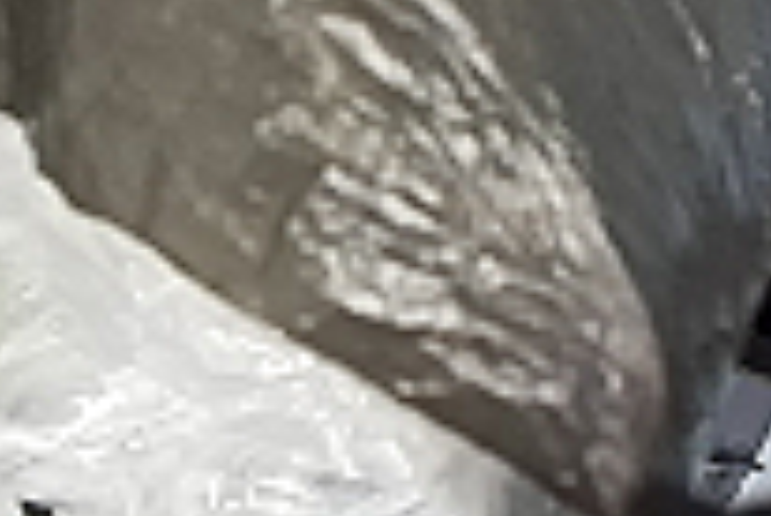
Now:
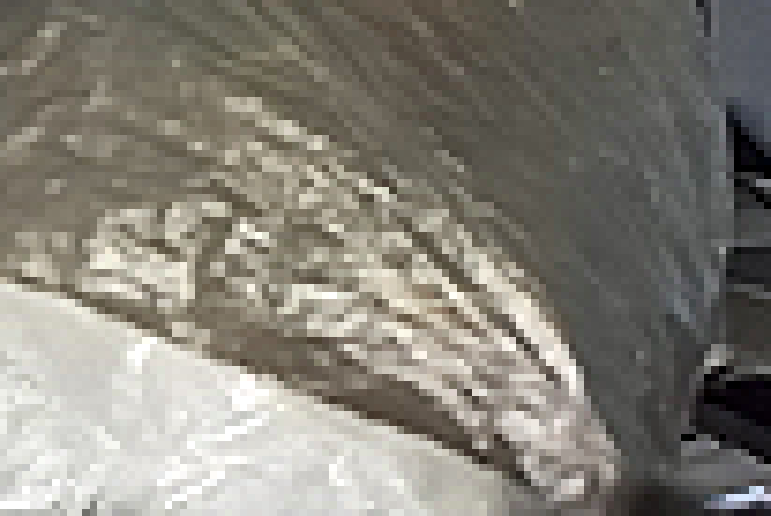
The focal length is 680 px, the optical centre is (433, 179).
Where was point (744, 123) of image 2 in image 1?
hidden
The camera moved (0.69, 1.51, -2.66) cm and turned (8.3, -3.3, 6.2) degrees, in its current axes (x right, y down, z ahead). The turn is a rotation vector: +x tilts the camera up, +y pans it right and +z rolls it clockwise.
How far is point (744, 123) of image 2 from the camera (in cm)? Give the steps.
Match in image 1: hidden, so can't triangulate
Estimated depth ≈ 49.9 cm
